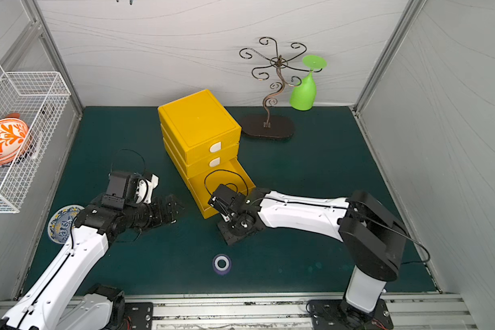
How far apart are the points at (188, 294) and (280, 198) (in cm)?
41.4
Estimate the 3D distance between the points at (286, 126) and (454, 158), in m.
0.53
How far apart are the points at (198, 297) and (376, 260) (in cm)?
52.0
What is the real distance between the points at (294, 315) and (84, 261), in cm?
57.5
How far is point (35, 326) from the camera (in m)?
0.40
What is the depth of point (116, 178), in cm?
63.2
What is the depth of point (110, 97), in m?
1.22
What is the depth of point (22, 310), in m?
0.42
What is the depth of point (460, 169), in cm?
78.1
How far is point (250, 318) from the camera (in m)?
0.76
